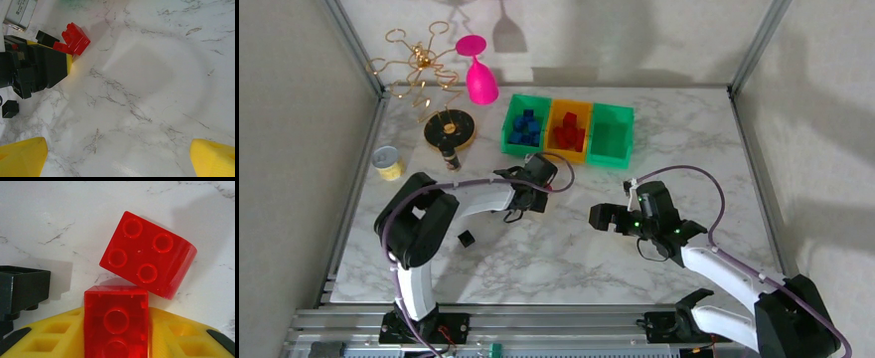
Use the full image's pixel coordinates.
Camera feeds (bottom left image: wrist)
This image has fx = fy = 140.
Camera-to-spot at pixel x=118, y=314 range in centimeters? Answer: 6.9
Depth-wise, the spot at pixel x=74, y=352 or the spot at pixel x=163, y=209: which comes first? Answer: spot at pixel x=74, y=352
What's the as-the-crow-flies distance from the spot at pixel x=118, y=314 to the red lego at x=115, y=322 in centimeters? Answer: 0.4
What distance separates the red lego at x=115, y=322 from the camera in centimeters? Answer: 7.0
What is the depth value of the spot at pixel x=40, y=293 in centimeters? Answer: 8.9
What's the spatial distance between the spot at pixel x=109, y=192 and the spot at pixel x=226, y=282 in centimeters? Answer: 9.3
